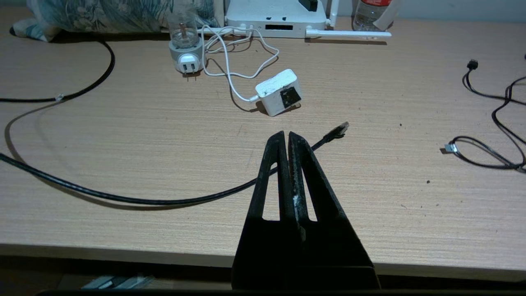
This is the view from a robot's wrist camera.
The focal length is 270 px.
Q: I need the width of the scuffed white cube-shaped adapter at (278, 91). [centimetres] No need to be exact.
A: 6
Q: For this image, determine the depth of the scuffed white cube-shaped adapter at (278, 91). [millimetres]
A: 380
